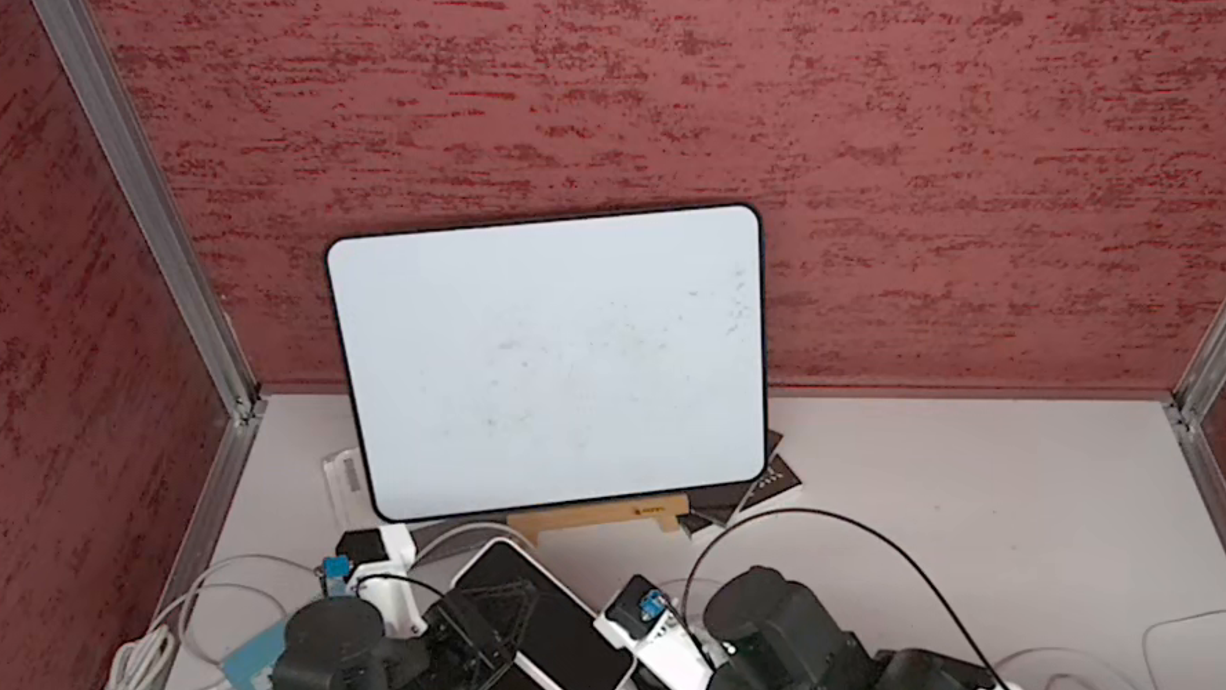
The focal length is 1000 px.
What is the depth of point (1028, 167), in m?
1.028
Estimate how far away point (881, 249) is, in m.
1.108
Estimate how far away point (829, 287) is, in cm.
114.6
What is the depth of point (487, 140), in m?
1.000
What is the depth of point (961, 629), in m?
0.581
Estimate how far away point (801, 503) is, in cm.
112.6
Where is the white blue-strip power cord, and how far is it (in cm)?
(145, 654), 99.9 cm
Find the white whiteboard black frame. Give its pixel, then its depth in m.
(524, 360), 0.992 m
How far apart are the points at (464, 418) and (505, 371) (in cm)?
6.5
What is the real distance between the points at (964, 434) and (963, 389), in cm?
7.6
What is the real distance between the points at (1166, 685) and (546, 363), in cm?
69.2
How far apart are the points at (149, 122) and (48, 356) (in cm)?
26.9
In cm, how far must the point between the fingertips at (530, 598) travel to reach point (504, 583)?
2.6
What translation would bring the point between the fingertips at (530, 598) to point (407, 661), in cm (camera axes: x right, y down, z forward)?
-6.8, 3.1, -10.3
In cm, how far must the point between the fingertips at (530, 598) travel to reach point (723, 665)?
17.3
